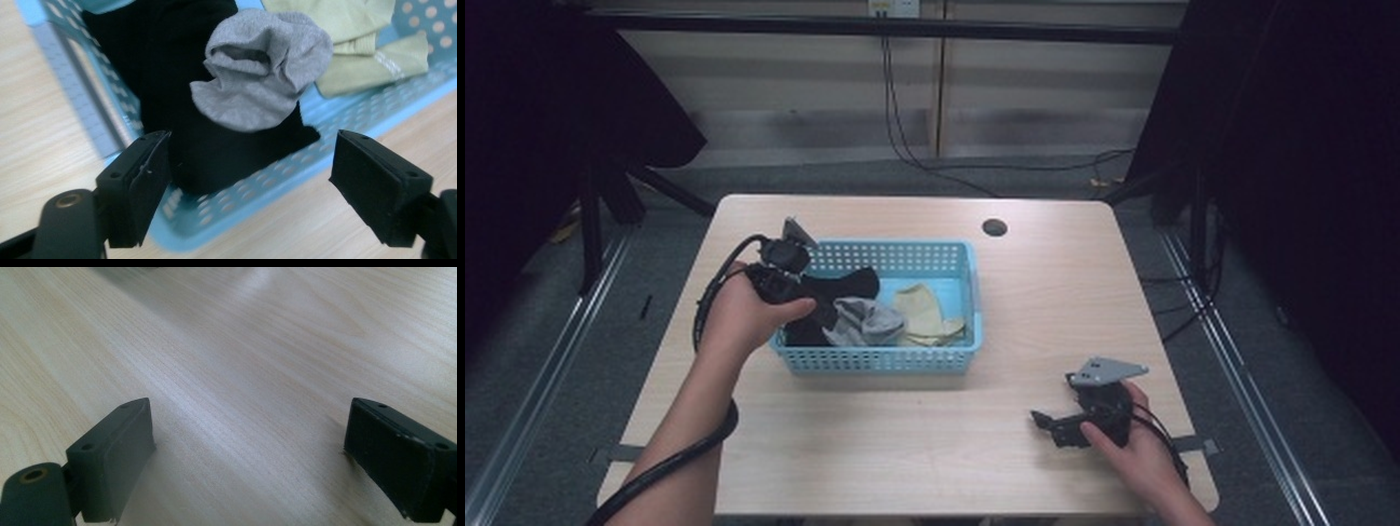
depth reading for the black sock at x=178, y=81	19.7 cm
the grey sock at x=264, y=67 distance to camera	18.4 cm
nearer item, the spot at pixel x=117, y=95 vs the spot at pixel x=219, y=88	The spot at pixel x=117, y=95
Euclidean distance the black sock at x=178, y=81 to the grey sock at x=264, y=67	7.2 cm
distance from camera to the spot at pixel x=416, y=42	21.9 cm
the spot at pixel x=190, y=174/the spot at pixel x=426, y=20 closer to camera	The spot at pixel x=190, y=174
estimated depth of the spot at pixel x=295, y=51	19.7 cm
